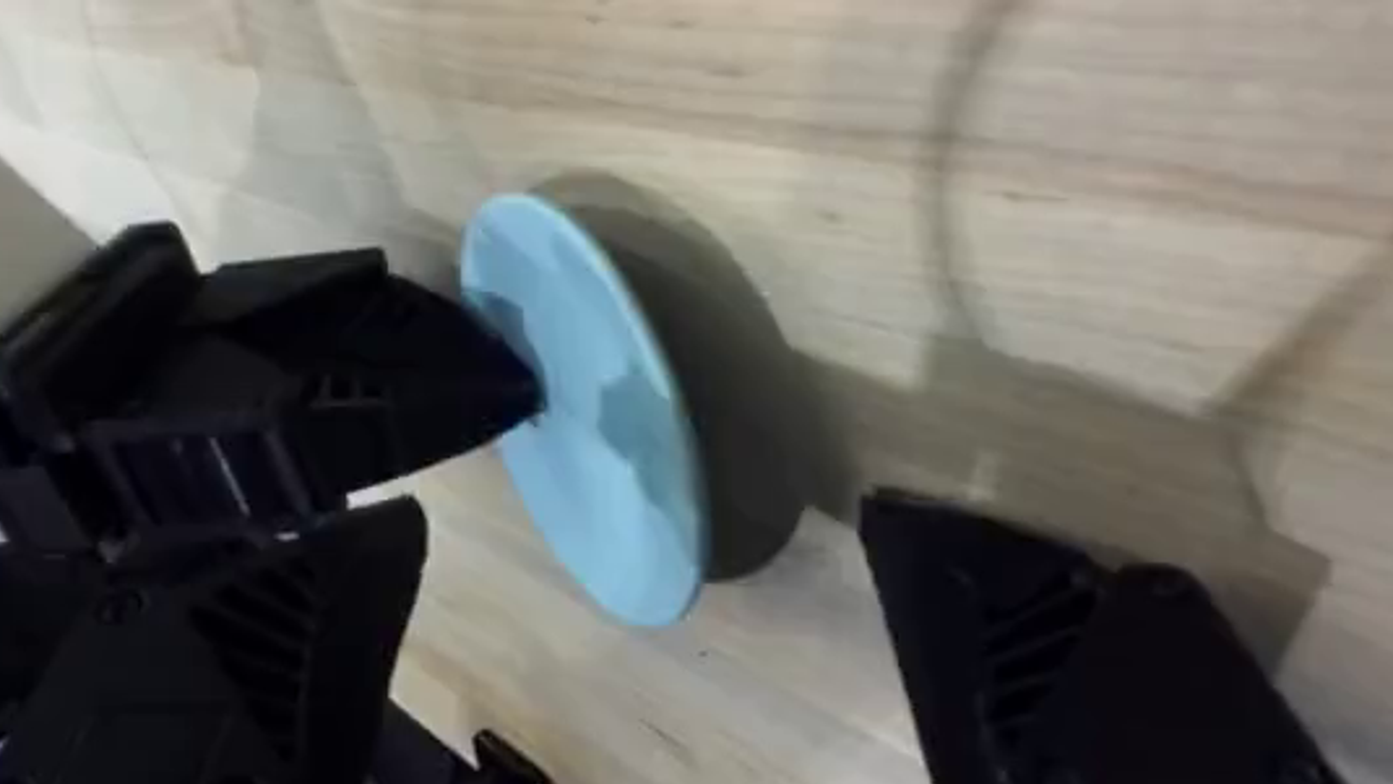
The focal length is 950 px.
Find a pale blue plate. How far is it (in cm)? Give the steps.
Pixel: (602, 457)
Endpoints: (515, 196), (657, 624)
Size in the image = √((657 − 515)² + (624 − 196)²) = 451 px
Real size ≈ 10.9 cm
Depth = focal length × real size ÷ size in the image = 950 × 10.9 ÷ 451 = 23.0 cm
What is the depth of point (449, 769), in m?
0.477
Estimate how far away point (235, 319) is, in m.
0.254
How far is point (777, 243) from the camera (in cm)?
19.7
